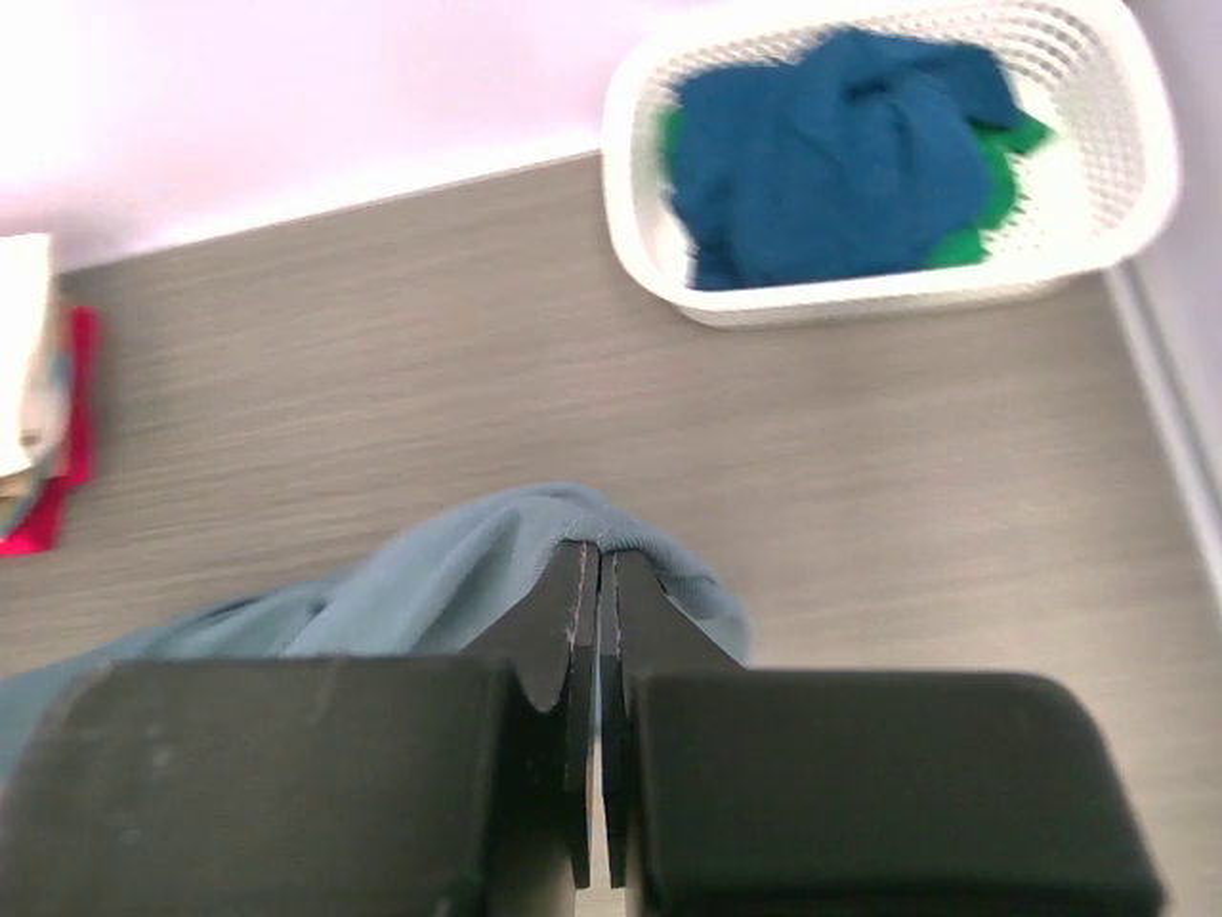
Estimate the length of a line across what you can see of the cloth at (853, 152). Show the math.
Actual size ≈ 20.8 cm
Edge pixels: (675, 169), (975, 141)
Size in pixels = √((975 − 675)² + (169 − 141)²) = 301 px
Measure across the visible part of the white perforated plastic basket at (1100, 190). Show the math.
Actual size ≈ 37.0 cm
Edge pixels: (604, 173), (1172, 135)
Size in pixels = √((1172 − 604)² + (173 − 135)²) = 569 px
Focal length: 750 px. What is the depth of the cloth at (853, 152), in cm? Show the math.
Depth = focal length × actual size ÷ size in pixels = 750 × 20.8 ÷ 301 = 51.8 cm
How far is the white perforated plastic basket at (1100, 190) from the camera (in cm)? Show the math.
Depth = focal length × actual size ÷ size in pixels = 750 × 37.0 ÷ 569 = 48.8 cm
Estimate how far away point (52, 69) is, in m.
0.535
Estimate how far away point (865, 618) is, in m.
0.503
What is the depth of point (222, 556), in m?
0.608
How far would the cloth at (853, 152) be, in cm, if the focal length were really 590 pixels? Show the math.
Depth = focal length × actual size ÷ size in pixels = 590 × 20.8 ÷ 301 = 40.8 cm
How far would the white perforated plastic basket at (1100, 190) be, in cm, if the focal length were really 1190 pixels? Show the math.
Depth = focal length × actual size ÷ size in pixels = 1190 × 37.0 ÷ 569 = 77.4 cm
